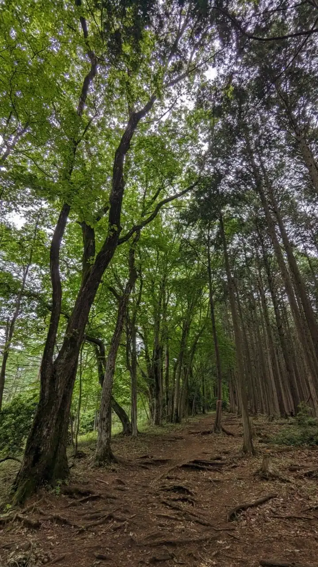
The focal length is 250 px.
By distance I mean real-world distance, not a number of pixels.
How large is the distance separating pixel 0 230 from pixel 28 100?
4.19 m

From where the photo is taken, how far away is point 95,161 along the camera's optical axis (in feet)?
26.7

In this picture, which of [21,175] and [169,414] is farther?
[169,414]

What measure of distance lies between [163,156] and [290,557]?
1054 cm

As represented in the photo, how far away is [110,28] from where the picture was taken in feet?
18.9

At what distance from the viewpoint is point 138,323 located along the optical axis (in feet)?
46.2

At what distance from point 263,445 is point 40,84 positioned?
12.1 meters

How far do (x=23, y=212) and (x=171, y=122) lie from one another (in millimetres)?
6570

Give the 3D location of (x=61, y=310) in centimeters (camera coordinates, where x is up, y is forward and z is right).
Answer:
(-109, 1020, -394)

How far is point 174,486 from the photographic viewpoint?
18.8 feet

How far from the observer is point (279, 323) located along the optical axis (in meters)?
13.5

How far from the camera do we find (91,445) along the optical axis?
11.6 metres

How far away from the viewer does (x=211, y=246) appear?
14461 mm

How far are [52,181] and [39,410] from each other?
516 centimetres

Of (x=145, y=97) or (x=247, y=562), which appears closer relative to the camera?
(x=247, y=562)

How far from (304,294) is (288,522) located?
7947 mm

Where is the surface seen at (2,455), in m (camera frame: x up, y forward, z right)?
(-5.81, 8.54, -5.31)

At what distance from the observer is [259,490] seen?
5168mm

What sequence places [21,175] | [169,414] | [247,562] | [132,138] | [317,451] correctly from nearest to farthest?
[247,562] < [21,175] < [317,451] < [132,138] < [169,414]

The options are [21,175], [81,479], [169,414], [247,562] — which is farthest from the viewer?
[169,414]

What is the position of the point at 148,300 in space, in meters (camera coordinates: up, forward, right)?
(-0.94, 14.02, -0.58)

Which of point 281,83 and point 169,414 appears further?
point 169,414

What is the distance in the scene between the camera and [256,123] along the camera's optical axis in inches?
323
